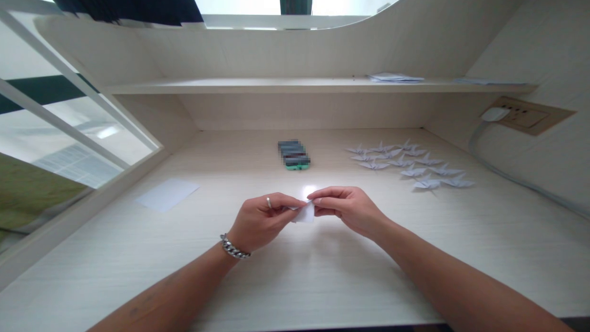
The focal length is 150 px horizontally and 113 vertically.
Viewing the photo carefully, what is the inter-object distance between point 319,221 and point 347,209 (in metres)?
0.106

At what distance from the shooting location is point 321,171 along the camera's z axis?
1.357ft

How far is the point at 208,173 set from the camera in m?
0.423

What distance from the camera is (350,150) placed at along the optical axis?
0.489 m

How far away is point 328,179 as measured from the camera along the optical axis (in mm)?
389

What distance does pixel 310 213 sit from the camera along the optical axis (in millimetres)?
236

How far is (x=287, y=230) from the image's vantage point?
27.6 cm

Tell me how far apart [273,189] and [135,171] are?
35.4 centimetres

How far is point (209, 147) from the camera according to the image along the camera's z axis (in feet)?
2.044

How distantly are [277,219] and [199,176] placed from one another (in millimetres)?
318

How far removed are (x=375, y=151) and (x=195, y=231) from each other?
1.759 feet

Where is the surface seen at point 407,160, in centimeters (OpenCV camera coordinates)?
(32.7, -2.3, 42.5)

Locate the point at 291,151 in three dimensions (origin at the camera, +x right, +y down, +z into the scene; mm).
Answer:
(-9, -57, 434)

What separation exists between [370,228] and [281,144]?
37.5 centimetres

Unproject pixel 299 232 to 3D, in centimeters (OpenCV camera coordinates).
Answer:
(0.8, 16.0, 27.5)

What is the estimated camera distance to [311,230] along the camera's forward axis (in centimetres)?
27.5

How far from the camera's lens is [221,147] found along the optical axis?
0.623 m
